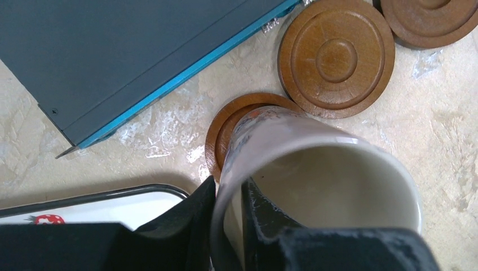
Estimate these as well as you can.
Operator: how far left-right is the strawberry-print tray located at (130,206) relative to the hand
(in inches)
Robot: 4.2 inches to the left
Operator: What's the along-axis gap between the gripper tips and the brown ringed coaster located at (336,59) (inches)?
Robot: 5.0 inches
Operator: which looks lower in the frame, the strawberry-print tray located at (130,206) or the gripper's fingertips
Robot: the strawberry-print tray located at (130,206)
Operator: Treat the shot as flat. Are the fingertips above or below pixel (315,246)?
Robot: above
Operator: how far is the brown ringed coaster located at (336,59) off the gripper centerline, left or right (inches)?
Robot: 3.8 inches to the right
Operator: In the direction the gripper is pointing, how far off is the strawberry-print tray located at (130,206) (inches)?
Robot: 1.3 inches
